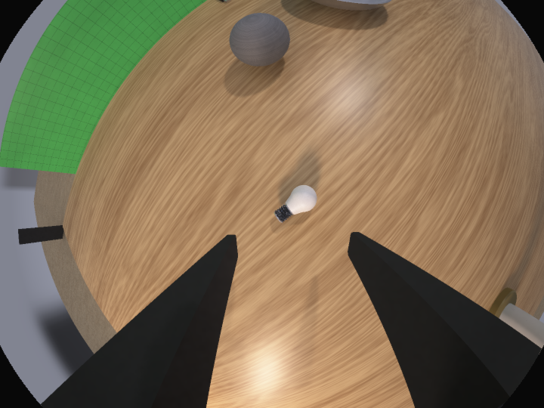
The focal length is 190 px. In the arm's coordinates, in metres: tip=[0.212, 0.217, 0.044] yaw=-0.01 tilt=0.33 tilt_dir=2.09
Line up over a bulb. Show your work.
Bulb: at (297, 202)
Spot straight below the gripper: (298, 230)
Gap right in the picture ≈ 0.000 m
Gap up in the picture ≈ 0.027 m
Picture right, in the arm's axes = (cos(yaw), sin(yaw)) = (cos(-0.01), sin(-0.01)) = (1.000, -0.010)
Picture up, in the arm's axes = (-sin(yaw), cos(yaw)) = (0.010, 1.000)
Move = gap right × picture right + gap up × picture up = 0.000 × (1.000, -0.010) + 0.027 × (0.010, 1.000) = (0.000, 0.027) m
Goal = tip + move = (0.212, 0.217) + (0.000, 0.027) = (0.212, 0.244) m
Distance to move = √(0.000² + 0.027²) = 0.027 m
Lined up already (within 0.02 m)? 0.027 ≥ 0.02, so no
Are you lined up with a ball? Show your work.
Ball: at (259, 39)
Spot straight below the gripper: (298, 230)
Gap right in the picture ≈ -0.028 m
Gap up in the picture ≈ 0.183 m
Picture right, in the arm's axes = (cos(yaw), sin(yaw)) = (cos(-0.01), sin(-0.01)) = (1.000, -0.010)
Picture up, in the arm's axes = (-sin(yaw), cos(yaw)) = (0.010, 1.000)
Move = gap right × picture right + gap up × picture up = -0.028 × (1.000, -0.010) + 0.183 × (0.010, 1.000) = (-0.026, 0.183) m
Goal = tip + move = (0.212, 0.217) + (-0.026, 0.183) = (0.186, 0.400) m
Distance to move = √((-0.026)² + 0.183²) = 0.185 m
Lined up (within 0.02 m)? 0.185 ≥ 0.02, so no
